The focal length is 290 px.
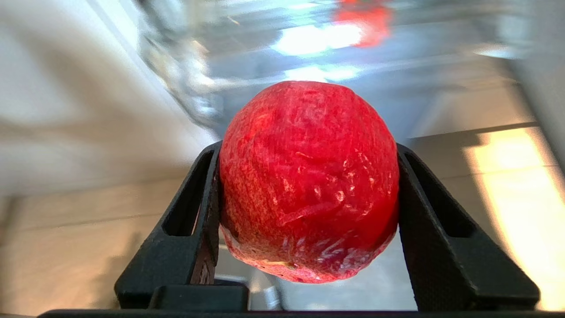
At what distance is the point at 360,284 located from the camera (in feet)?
3.513

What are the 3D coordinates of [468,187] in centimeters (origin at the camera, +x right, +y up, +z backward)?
(76.8, -11.9, -117.2)

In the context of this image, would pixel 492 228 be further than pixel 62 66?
Yes

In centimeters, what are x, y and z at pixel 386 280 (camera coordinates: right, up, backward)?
(38.9, -45.5, -106.7)

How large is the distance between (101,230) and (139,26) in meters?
1.085

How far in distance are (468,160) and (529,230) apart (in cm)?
33.5

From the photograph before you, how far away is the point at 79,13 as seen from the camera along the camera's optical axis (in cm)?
50.4

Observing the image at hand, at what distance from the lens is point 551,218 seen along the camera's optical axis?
1.091m

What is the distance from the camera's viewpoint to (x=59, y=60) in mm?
588

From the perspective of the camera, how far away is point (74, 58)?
0.587 m

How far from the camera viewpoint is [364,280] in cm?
107.3

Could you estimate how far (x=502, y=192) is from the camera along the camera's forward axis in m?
1.150

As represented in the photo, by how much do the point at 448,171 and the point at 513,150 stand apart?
298 millimetres

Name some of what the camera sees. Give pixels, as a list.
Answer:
- red fruit [308, 181]

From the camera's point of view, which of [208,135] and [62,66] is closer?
[62,66]

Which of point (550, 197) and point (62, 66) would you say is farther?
point (550, 197)

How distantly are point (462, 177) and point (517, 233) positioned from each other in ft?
0.910

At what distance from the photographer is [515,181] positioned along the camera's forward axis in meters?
1.162
